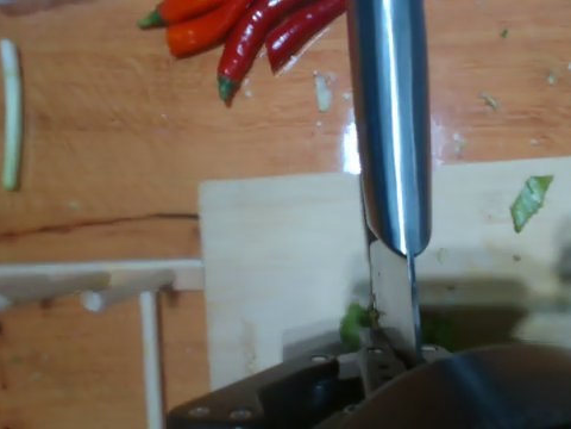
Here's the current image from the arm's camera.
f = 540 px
pixel x=256, y=260 camera range	328 mm
sensor-to-pixel x=158, y=140 distance	357 mm
pixel x=39, y=116 or pixel x=502, y=169 farther away	Pixel x=39, y=116
pixel x=351, y=261 depth from viewpoint	319 mm
